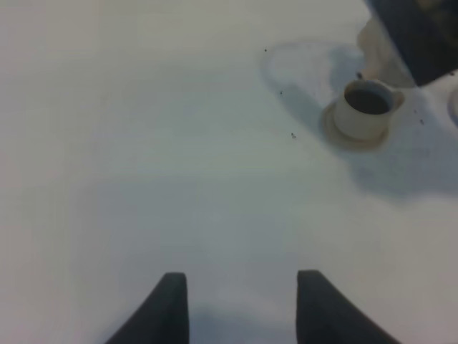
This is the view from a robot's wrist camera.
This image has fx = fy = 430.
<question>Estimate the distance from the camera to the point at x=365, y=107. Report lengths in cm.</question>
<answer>around 41.2 centimetres</answer>
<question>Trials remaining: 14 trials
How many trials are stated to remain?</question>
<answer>There are 14 trials remaining.</answer>
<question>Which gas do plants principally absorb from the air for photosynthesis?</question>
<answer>Plants principally absorb carbon dioxide for photosynthesis.</answer>
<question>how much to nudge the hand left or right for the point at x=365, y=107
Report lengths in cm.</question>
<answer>right: 12.3 centimetres</answer>
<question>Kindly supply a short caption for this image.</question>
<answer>Gripper above a pale, mostly empty surface</answer>
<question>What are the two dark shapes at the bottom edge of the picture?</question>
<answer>They are the fingers of a gripper.</answer>
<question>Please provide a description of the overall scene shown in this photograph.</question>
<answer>The photograph looks down on a pale, mostly bare surface with soft shadows across it. A small beige cup-like object stands towards the upper right, partly crowded by a dark form that enters from the top corner. Two dark gripper fingers are visible along the bottom edge.</answer>
